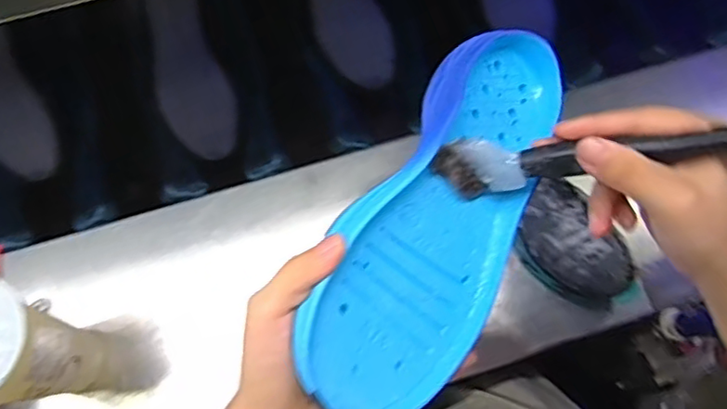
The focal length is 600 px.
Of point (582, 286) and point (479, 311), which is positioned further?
point (582, 286)

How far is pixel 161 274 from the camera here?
576 mm

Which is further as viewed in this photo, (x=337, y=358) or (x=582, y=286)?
(x=582, y=286)

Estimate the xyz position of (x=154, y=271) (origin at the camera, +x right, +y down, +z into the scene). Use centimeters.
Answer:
(-20.0, 6.4, 57.6)

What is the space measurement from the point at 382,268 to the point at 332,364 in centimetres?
5.9

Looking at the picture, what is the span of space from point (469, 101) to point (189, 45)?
0.382 metres

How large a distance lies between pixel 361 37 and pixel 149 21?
22.9 cm

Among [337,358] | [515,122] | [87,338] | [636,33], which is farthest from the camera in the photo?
[636,33]

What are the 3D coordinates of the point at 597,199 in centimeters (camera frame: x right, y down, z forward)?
(12.4, -0.3, 32.6)

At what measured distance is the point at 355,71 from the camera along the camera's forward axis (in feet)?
2.234

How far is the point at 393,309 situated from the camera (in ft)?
1.044

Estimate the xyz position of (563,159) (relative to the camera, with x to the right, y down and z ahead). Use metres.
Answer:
(0.104, -0.024, 0.318)

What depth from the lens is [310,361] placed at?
0.280 metres

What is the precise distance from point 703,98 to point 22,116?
0.720 metres

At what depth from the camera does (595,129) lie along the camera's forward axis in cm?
31.5

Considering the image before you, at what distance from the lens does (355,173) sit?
0.599 m

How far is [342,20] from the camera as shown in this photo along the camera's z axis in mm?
666

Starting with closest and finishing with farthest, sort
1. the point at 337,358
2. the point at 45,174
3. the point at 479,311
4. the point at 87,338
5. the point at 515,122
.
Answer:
the point at 337,358
the point at 479,311
the point at 515,122
the point at 87,338
the point at 45,174

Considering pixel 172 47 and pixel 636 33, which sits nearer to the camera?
pixel 172 47

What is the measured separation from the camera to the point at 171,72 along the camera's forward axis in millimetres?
638

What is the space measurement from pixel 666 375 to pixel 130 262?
1.745 ft

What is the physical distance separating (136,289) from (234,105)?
0.217 m

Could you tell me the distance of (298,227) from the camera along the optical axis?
0.570 metres
